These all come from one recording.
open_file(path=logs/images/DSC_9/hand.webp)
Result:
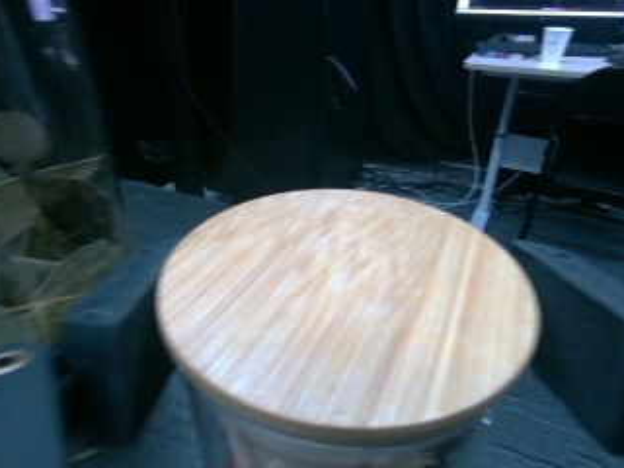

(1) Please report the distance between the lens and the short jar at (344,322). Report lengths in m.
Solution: 0.06 meters
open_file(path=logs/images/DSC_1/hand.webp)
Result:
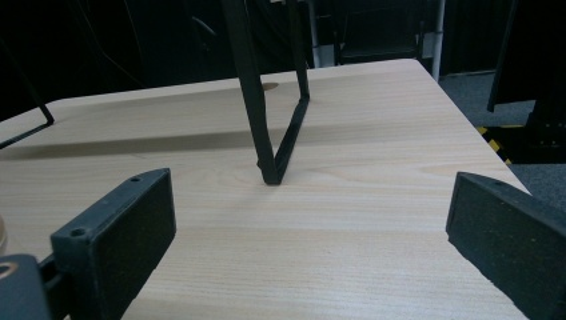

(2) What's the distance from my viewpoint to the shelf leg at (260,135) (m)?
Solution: 0.21 meters
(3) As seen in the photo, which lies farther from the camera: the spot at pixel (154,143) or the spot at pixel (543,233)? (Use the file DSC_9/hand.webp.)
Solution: the spot at pixel (543,233)
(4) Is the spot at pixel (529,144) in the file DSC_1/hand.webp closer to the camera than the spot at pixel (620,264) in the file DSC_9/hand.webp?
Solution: yes
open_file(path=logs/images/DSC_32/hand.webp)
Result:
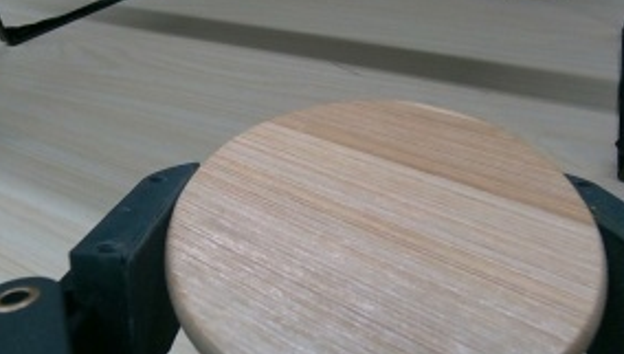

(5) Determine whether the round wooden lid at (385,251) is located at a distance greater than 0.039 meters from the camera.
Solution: yes
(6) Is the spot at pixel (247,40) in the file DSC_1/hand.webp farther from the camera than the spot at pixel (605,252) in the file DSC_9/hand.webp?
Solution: no
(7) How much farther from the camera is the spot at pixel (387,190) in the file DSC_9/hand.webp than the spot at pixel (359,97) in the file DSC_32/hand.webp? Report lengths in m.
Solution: 1.90 meters
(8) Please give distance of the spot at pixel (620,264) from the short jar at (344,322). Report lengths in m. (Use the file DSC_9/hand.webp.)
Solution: 2.00 meters
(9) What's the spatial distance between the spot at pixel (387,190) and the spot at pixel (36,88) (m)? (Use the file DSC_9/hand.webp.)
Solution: 2.16 meters
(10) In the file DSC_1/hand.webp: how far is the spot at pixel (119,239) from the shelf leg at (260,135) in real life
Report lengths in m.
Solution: 0.15 meters
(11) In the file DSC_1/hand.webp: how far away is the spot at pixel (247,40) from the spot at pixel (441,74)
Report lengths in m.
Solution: 2.27 meters
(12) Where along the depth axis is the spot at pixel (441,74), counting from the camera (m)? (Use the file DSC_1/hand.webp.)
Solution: 2.05 meters
